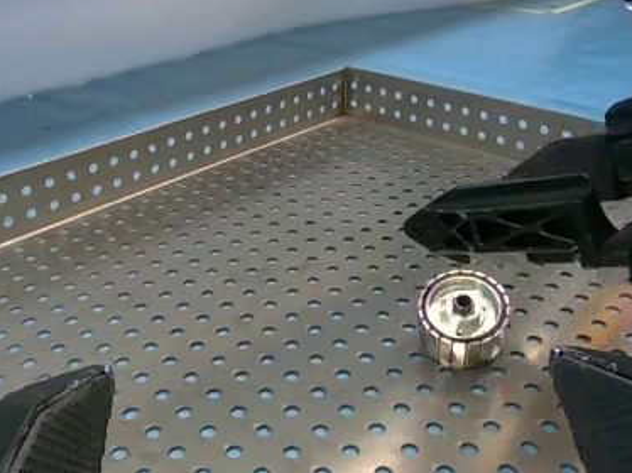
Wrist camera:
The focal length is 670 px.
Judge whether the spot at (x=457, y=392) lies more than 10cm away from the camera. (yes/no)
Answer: Yes
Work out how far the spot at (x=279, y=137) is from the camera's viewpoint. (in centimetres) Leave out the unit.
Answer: 51.6
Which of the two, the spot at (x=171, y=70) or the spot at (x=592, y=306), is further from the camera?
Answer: spot at (x=171, y=70)
